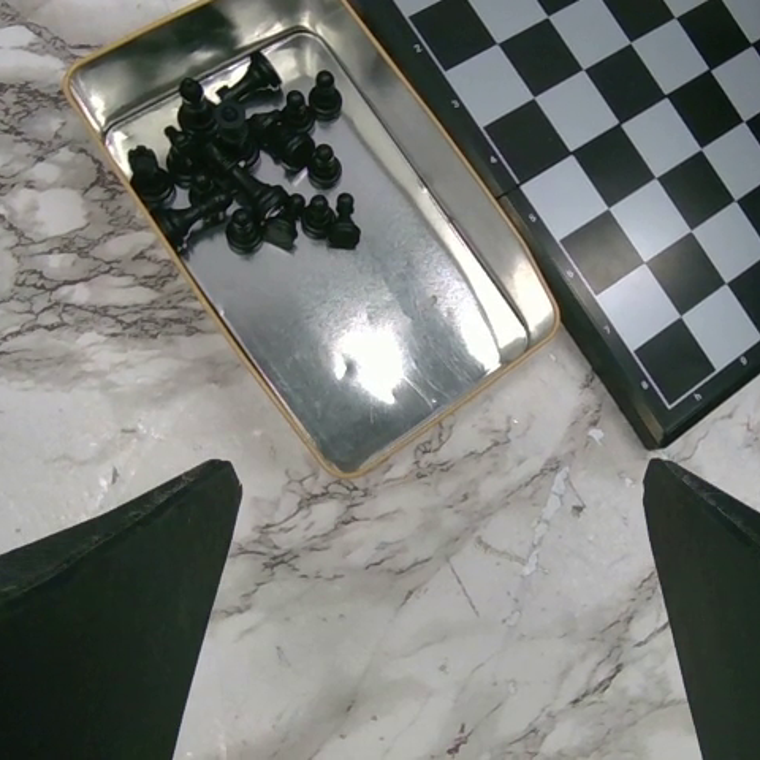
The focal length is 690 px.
1. Would you need to slide right to line up with the black-and-grey chequered chessboard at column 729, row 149?
Yes
2. For the metal tin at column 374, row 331, what's the left/right correction for the gripper?
Best guess: 0.037 meters to the left.
3. How far forward, along the gripper's axis, is the metal tin from the tips of the jaws?
Close to 0.142 meters.
